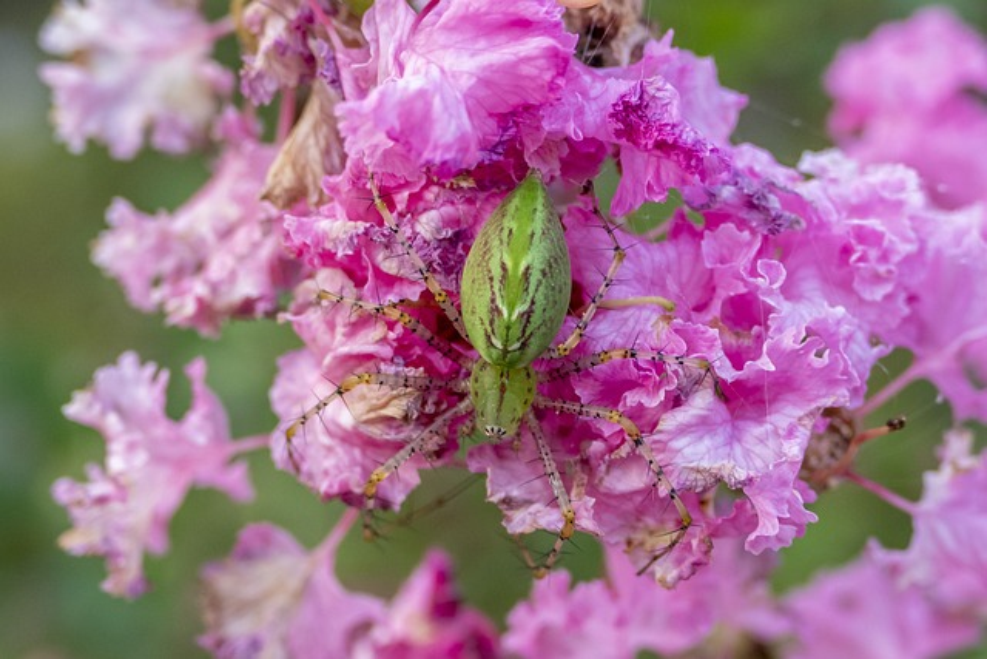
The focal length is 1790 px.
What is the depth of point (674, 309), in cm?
14.6
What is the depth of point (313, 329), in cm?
15.2
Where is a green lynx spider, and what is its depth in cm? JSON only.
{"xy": [506, 344], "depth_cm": 14.4}
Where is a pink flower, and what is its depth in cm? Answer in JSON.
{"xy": [142, 466], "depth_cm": 17.2}
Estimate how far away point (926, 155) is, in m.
0.222
